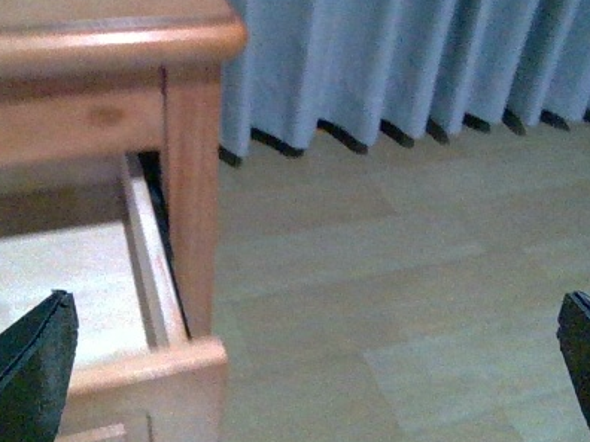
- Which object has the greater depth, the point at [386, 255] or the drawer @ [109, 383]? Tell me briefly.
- The point at [386, 255] is more distant.
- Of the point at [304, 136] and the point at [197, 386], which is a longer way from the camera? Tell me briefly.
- The point at [304, 136], I'd say.
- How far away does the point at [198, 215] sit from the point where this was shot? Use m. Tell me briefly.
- Somewhere near 0.450 m.
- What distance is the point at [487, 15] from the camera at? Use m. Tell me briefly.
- Depth: 1.059 m.
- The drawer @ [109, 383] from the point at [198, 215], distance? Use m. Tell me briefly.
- Close to 0.194 m.
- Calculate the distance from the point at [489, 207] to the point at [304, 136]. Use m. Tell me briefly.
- Somewhere around 0.360 m.
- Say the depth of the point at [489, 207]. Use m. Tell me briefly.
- I'd estimate 1.090 m.
